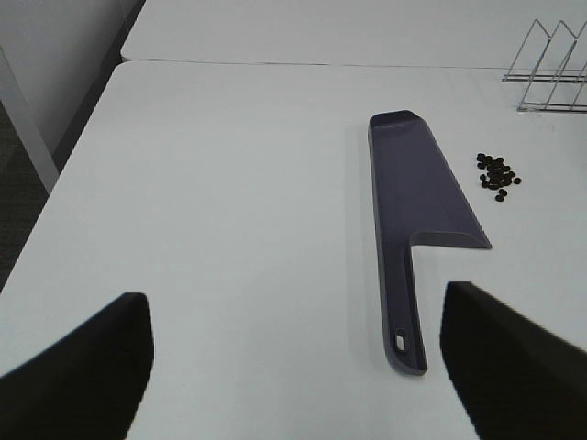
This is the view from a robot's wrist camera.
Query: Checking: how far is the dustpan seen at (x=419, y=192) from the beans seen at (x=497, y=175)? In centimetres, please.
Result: 9cm
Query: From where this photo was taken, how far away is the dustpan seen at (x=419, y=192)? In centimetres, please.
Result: 47cm
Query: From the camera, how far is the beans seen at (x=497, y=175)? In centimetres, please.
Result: 49cm
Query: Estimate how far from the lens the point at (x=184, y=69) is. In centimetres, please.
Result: 61cm
